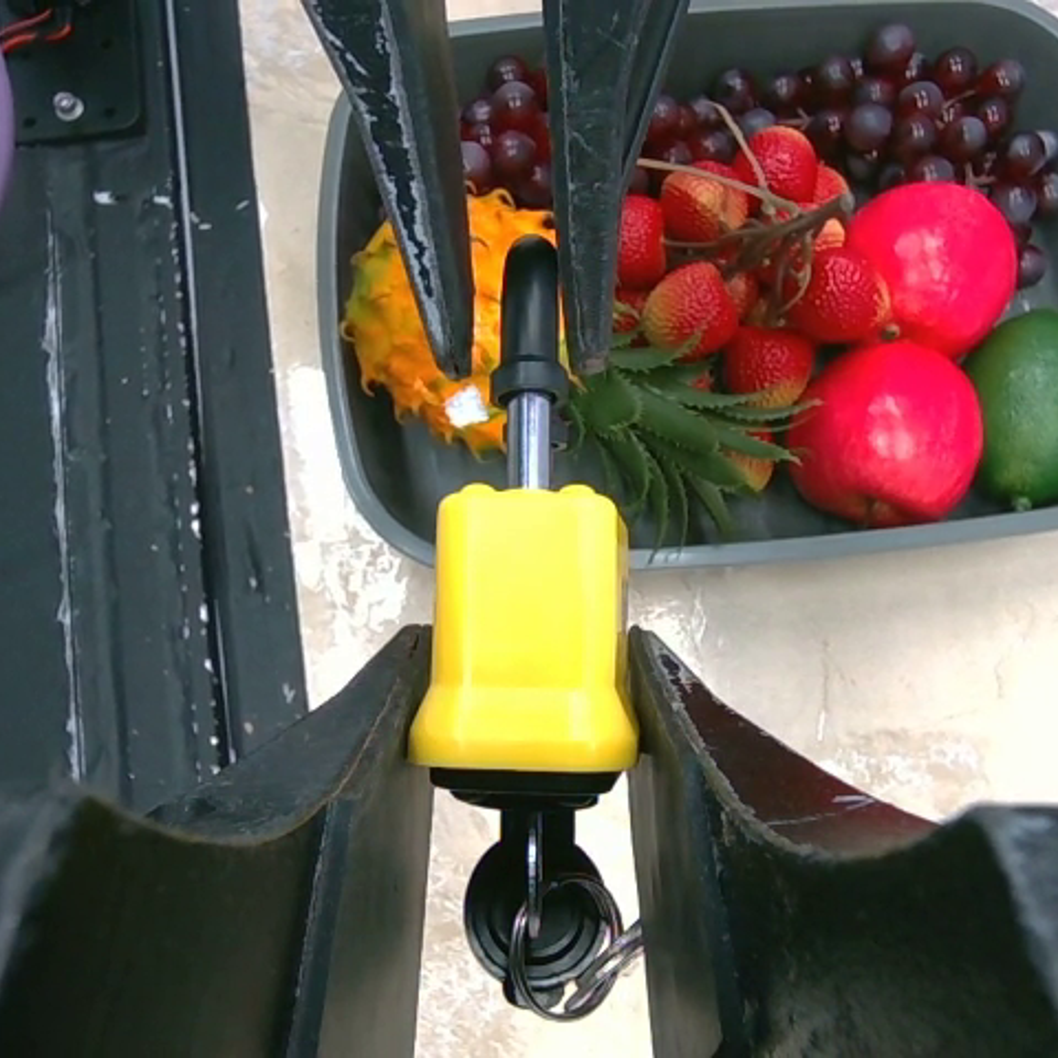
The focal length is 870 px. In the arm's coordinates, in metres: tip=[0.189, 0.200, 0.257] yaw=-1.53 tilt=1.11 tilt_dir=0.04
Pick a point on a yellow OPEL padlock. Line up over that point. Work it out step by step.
Yellow OPEL padlock: pixel (527, 695)
Where the gripper would land: (533, 646)
Gap right in the picture: about 0.000 m
Gap up in the picture: about -0.011 m
Picture right, in the arm's axes = (cos(yaw), sin(yaw)) = (cos(-1.53), sin(-1.53)) = (0.041, -0.999)
Picture up, in the arm's axes = (-sin(yaw), cos(yaw)) = (0.999, 0.041)
Move = gap right * picture right + gap up * picture up = 0.000 * (0.041, -0.999) + (-0.011) * (0.999, 0.041) = (-0.011, 0.000) m
Target = tip + move = (0.189, 0.200) + (-0.011, 0.000) = (0.178, 0.200) m
Distance to move = sqrt((-0.011)^2 + 0.000^2) = 0.011 m
Lined up before the move (within 0.02 m)? 0.011 < 0.02, so yes
